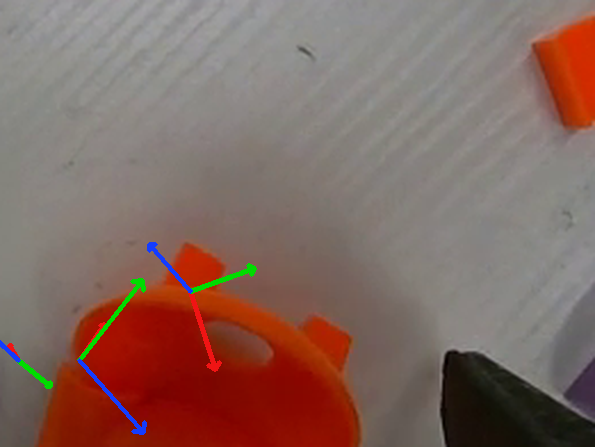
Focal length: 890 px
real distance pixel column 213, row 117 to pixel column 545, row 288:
2.6 inches
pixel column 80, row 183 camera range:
5.9 inches
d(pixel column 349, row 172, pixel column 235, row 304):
1.5 inches
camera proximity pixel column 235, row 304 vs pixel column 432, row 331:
pixel column 235, row 304
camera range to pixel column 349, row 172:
6.0 inches
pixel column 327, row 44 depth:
5.9 inches
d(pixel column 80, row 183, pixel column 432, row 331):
2.6 inches
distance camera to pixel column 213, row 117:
5.9 inches
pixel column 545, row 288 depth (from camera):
6.3 inches
